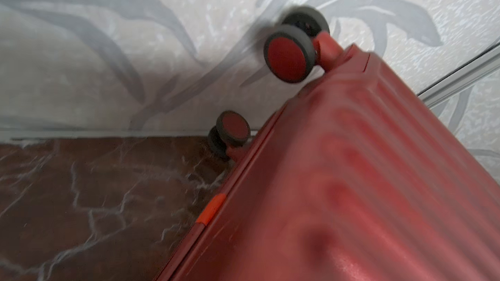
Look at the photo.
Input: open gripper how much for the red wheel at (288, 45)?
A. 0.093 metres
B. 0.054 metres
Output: B. 0.054 metres
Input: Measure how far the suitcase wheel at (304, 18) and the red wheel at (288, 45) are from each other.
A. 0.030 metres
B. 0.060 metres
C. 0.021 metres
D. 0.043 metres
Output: D. 0.043 metres
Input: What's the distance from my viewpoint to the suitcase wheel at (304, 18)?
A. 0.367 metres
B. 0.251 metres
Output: B. 0.251 metres
